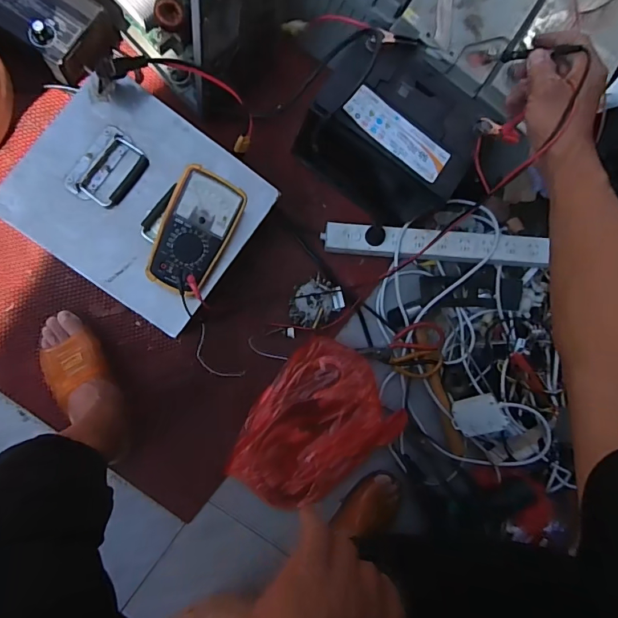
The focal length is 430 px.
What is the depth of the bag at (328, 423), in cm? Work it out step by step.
Edges: (367, 361), (244, 485)
True size ~ 32.0 cm
Size in the image = sqrt((367 - 244)**2 + (485 - 361)**2) = 175 px
Depth = focal length * true size / size in the image = 430 * 32.0 / 175 = 78.6 cm
